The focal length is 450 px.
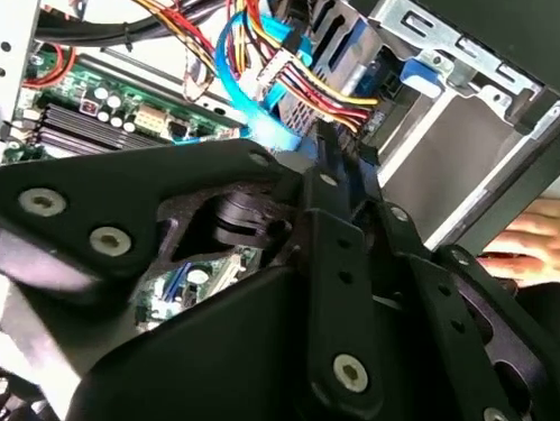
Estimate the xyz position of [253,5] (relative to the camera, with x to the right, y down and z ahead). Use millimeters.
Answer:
(-10, -79, 167)

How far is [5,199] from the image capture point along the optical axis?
0.224 feet

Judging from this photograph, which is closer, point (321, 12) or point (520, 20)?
point (520, 20)

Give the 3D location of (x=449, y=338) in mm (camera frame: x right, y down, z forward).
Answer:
(31, 23, 80)

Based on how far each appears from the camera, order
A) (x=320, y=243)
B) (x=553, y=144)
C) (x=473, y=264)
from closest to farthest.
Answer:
(x=320, y=243) → (x=473, y=264) → (x=553, y=144)

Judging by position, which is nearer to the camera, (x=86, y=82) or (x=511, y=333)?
(x=511, y=333)

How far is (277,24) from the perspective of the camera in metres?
0.171

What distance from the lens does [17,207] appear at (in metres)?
0.068

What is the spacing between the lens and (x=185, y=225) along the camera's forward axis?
98 millimetres

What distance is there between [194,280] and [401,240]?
35.6 centimetres

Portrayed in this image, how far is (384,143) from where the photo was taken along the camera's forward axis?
0.669 ft

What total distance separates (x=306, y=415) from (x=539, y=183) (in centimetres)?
18.7

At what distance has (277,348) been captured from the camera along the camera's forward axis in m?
0.073

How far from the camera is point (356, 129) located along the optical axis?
190 millimetres

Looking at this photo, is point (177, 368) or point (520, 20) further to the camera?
point (520, 20)

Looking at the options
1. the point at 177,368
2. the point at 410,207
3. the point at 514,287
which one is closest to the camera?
the point at 177,368

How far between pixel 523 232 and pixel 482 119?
249mm

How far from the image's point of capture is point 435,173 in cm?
27.0

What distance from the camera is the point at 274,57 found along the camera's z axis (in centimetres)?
16.3

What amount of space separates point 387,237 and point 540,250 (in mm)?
391

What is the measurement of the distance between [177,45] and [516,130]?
0.229 meters

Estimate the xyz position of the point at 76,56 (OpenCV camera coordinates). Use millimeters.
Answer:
(-140, -106, 309)

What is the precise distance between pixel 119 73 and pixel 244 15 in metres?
0.179
